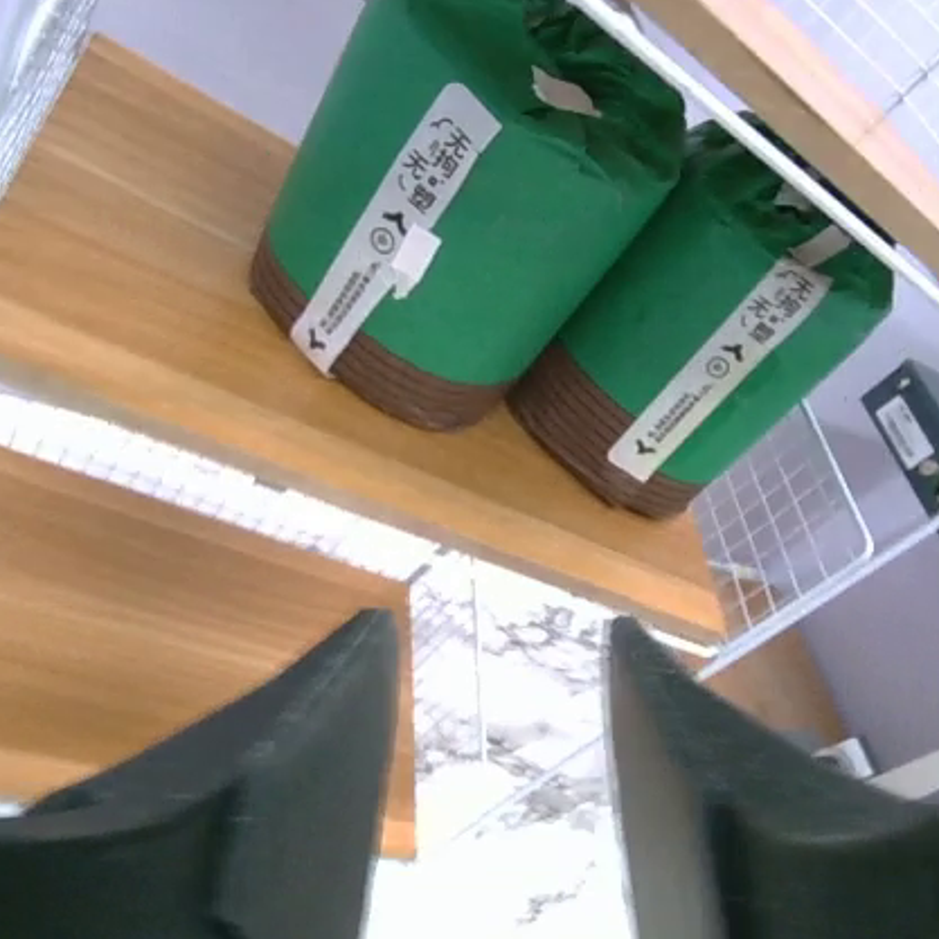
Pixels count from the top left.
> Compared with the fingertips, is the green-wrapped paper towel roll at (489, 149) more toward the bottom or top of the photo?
top
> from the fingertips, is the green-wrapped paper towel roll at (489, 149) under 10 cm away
nope
